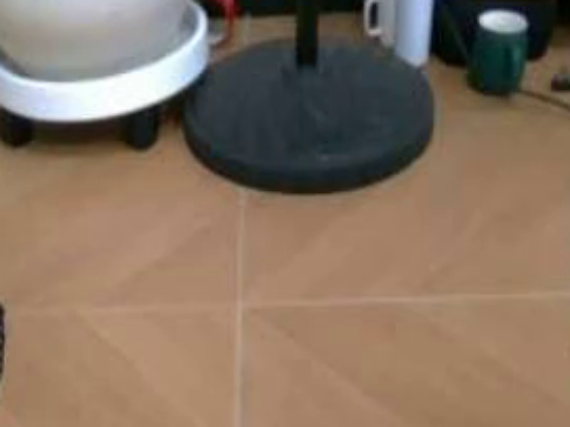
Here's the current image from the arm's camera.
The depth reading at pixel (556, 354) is 79.1 cm.
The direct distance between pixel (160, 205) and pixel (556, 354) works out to 56.3 cm.
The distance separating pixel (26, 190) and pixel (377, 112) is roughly 56.6 cm.
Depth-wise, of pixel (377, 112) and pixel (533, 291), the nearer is pixel (533, 291).
